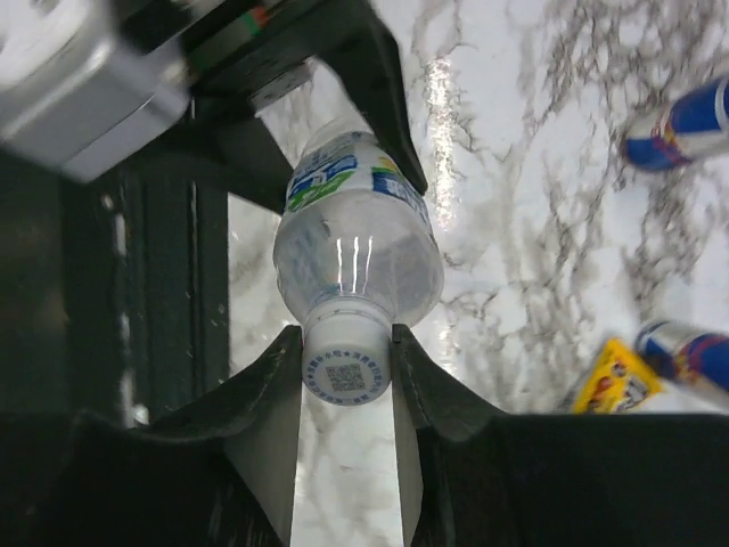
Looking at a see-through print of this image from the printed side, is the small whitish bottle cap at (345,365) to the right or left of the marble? left
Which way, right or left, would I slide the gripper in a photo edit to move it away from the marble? left
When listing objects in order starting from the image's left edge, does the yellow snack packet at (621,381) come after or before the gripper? after
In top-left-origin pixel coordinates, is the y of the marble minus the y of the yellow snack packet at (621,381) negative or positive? negative
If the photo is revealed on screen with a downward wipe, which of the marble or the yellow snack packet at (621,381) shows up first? the marble
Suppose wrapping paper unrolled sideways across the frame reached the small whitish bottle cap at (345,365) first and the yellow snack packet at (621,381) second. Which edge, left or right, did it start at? left
